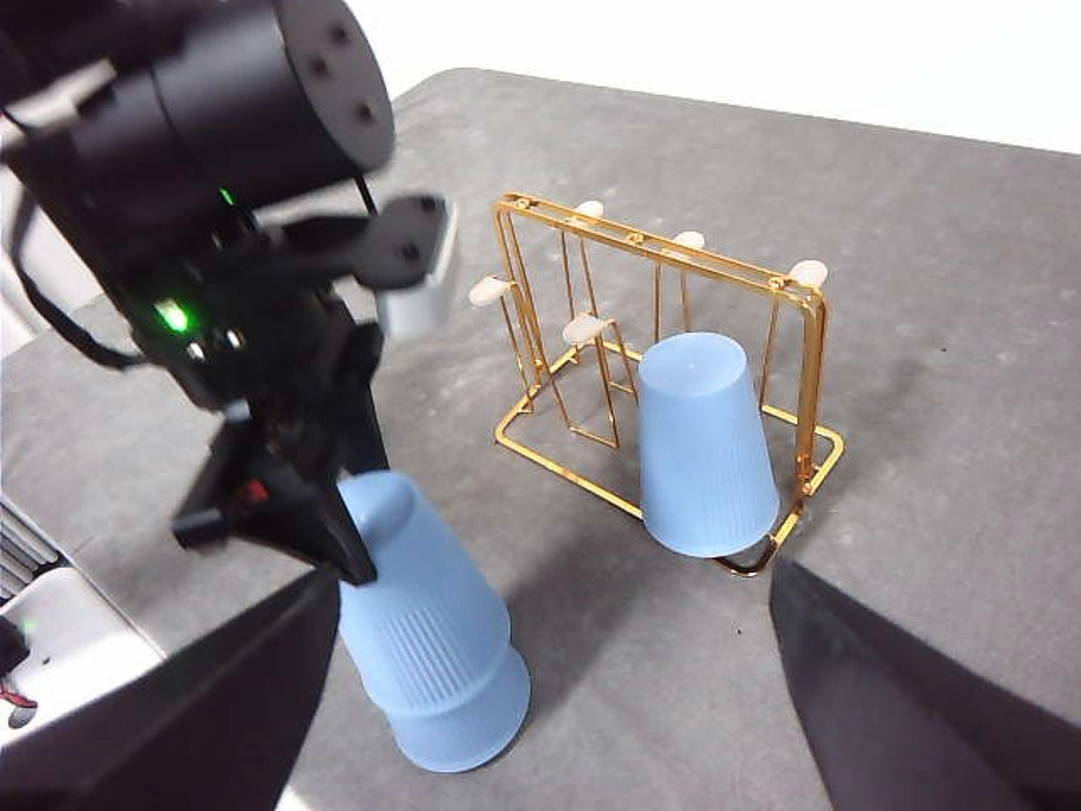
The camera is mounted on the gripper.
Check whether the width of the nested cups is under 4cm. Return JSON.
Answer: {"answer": false}
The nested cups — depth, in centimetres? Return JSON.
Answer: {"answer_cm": 35.5}
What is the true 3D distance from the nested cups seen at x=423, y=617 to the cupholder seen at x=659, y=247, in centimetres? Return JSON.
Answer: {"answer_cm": 23.7}
